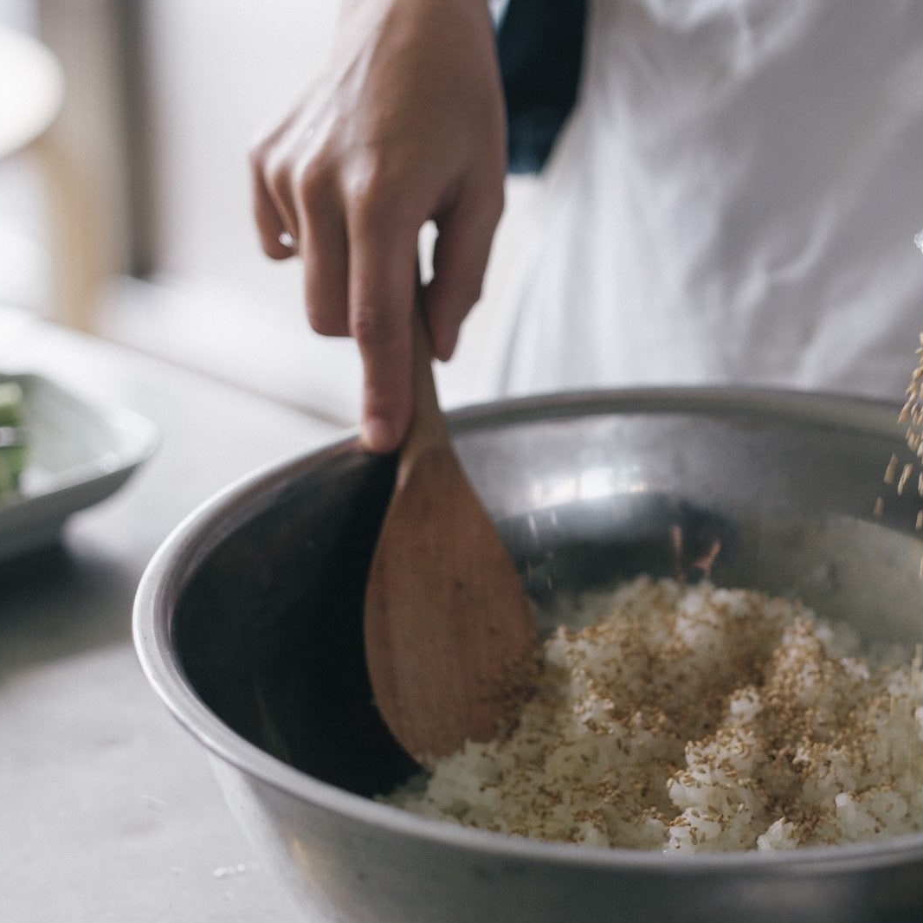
**Question:** Tell me if the white cooked rice is beyond 400 mm from the camera. True or false?
**Answer:** True

**Question:** Find the depth of the wooden rice paddle. Give it in millimeters.
**Answer:** Approximately 809 mm.

**Question:** Between pixel <609, 146> and pixel <614, 667>, which is further from where the shot was taken?
**Answer:** My answer is pixel <609, 146>.

**Question:** Tell me the distance between the camera and pixel <502, 601>. Give it in millimeters.
**Answer:** The camera is 826 mm from pixel <502, 601>.

**Question:** what is distance of pixel <281, 592> to the camera
Give it in millimeters.
**Answer:** It's 796 mm away.

**Question:** Please give distance of pixel <281, 592> from the white cooked rice seen at <721, 732>. Give it in millimeters.
**Answer:** 166 mm

